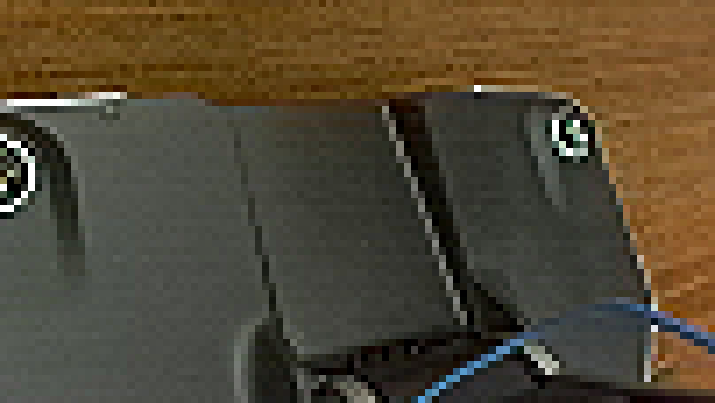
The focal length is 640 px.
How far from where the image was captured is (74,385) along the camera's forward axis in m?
0.430

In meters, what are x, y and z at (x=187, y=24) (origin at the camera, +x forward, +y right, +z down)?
(0.765, -0.199, -0.208)

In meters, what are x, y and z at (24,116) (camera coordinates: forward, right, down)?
(0.460, -0.232, -0.059)

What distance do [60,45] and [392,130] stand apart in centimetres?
39.7

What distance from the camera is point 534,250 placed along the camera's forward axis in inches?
24.56

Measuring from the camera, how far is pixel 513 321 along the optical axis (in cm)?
58.2

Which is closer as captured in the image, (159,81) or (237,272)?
(237,272)

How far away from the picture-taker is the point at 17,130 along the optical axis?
0.452m

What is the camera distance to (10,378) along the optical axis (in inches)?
16.41

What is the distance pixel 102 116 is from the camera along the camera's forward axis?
1.591 feet

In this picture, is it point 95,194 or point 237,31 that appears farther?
point 237,31

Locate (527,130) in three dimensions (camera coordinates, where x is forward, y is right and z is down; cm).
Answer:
(66.9, 17.8, -7.4)

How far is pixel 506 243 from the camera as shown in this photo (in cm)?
60.9

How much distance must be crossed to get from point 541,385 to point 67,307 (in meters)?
0.323

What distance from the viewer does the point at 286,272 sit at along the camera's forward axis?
1.765 ft

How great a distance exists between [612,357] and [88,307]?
484 mm

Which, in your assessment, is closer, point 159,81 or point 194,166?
point 194,166

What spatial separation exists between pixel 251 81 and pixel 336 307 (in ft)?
0.889

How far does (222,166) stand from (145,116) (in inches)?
2.70

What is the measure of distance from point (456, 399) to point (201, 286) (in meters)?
0.200

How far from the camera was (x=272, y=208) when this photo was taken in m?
0.558
